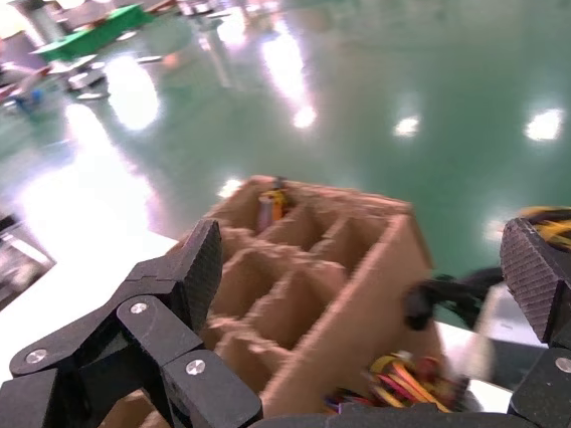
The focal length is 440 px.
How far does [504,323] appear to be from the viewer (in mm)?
354

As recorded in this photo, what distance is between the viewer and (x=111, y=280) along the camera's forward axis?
1.084m

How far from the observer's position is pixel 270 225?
1.861ft

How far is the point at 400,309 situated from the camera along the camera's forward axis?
448 mm

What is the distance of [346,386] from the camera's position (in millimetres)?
392

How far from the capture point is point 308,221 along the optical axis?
0.567 metres
